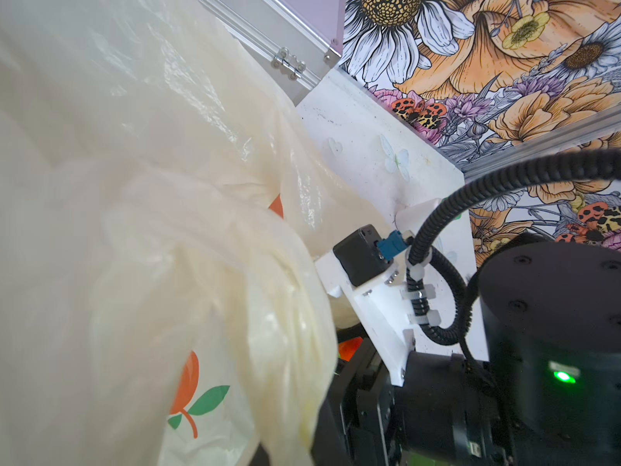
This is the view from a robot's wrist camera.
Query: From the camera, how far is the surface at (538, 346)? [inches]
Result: 3.6
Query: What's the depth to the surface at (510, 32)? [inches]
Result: 19.0
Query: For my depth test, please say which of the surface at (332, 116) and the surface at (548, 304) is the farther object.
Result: surface at (332, 116)
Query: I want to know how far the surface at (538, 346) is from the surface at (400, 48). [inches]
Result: 22.9
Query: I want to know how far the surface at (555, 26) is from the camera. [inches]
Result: 18.5
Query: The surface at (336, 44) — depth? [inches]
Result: 10.0
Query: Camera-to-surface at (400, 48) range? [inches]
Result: 20.4
